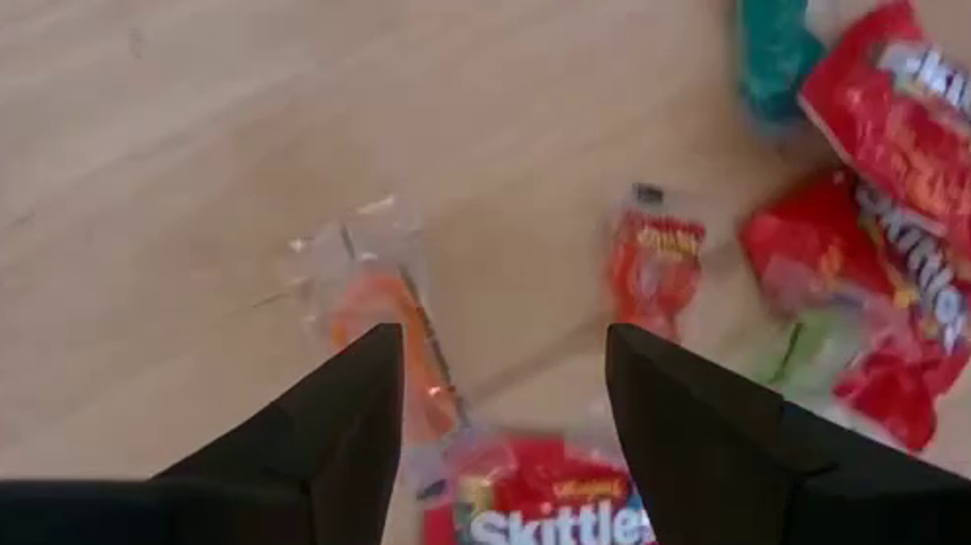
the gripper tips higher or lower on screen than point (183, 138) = lower
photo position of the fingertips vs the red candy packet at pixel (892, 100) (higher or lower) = lower
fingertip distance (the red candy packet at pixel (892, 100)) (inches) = 5.5
